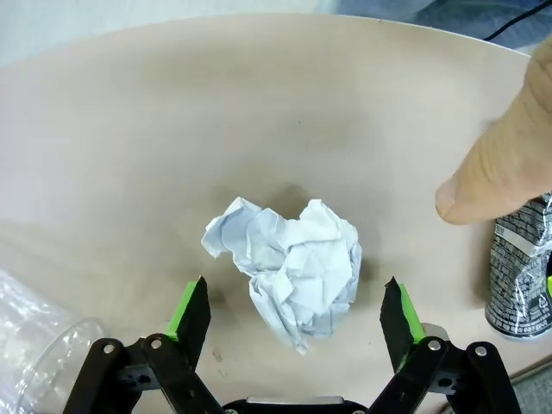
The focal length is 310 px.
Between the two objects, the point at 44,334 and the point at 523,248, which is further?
the point at 44,334

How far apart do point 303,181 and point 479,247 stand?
0.361ft

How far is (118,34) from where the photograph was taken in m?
0.113

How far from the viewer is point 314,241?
0.119m

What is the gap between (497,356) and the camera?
78mm

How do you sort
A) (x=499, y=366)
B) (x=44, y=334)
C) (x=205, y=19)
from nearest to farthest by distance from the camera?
(x=499, y=366)
(x=205, y=19)
(x=44, y=334)

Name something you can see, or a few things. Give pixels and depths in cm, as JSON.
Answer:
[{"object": "table", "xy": [129, 129], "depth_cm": 12.5}]

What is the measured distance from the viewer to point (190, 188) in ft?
0.438

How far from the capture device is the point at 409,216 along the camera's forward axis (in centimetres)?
14.4

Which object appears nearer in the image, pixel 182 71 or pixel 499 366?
pixel 499 366

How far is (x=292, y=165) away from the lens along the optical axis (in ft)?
0.440

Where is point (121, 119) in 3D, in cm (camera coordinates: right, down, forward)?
(-7.1, -4.1, 12.4)

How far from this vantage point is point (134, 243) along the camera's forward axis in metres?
0.138

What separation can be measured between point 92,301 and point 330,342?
0.133 metres

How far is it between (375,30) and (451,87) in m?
0.046

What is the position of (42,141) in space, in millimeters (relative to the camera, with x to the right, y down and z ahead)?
(-119, -35, 122)

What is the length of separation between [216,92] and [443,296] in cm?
15.9

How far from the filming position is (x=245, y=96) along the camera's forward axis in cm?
12.5
